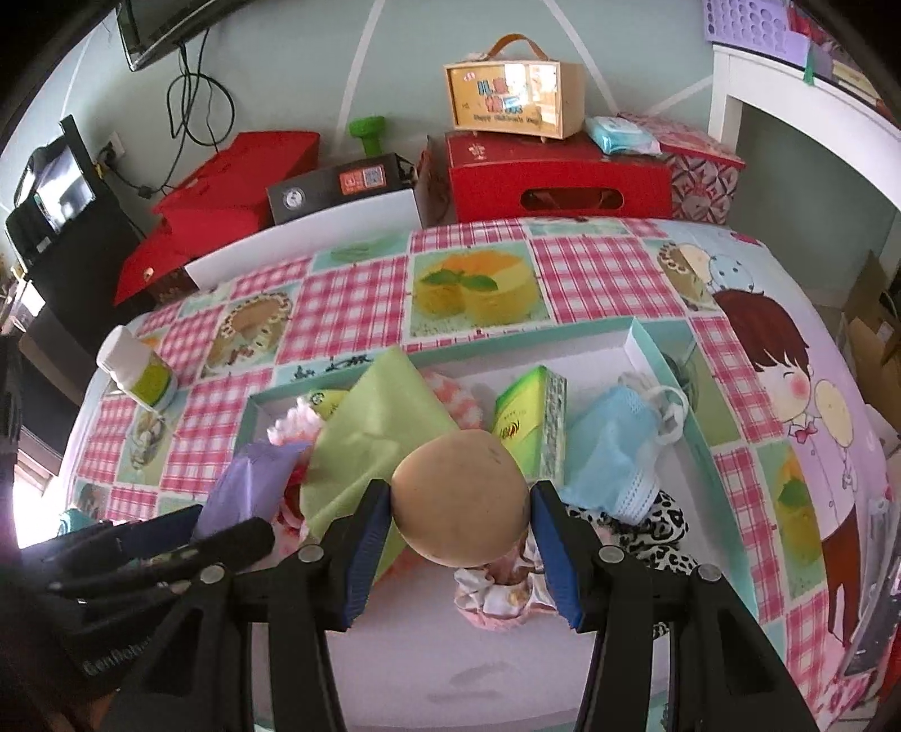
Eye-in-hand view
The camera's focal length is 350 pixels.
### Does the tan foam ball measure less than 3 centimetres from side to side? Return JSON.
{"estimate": false}

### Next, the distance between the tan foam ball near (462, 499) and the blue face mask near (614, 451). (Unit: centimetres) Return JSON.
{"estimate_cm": 9.0}

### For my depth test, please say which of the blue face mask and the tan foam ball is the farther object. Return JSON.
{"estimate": "blue face mask"}

